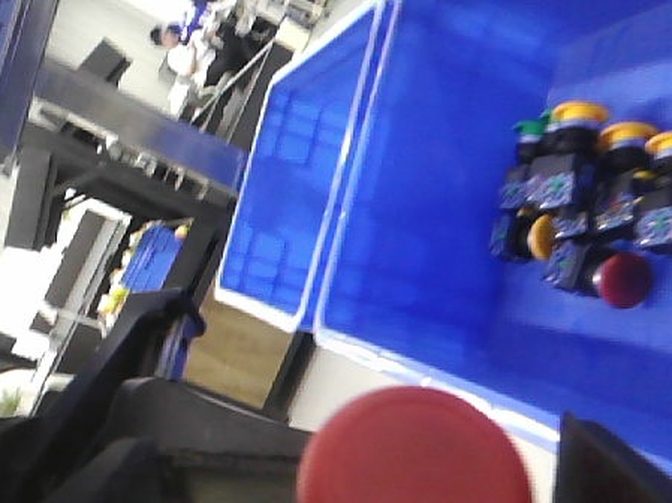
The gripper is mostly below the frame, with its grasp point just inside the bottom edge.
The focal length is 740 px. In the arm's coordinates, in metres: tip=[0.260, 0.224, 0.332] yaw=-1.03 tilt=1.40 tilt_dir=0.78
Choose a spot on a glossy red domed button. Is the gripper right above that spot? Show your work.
Glossy red domed button: pixel (416, 494)
Where the gripper would land: (360, 484)
Error right in the image ~ 0.006 m
Error up in the image ~ -0.002 m
Image right, in the arm's axes = (cos(yaw), sin(yaw)) = (cos(-1.03), sin(-1.03)) = (0.515, -0.857)
Image up, in the arm's axes = (-sin(yaw), cos(yaw)) = (0.857, 0.515)
Move = error right * image right + error up * image up = 0.006 * (0.515, -0.857) + (-0.002) * (0.857, 0.515) = (0.001, -0.006) m
Goal = tip + move = (0.260, 0.224) + (0.001, -0.006) = (0.261, 0.218) m
Distance to move = sqrt(0.001**2 + (-0.006)**2) = 0.006 m
Lined up (within 0.02 m)? 0.006 < 0.02, so yes
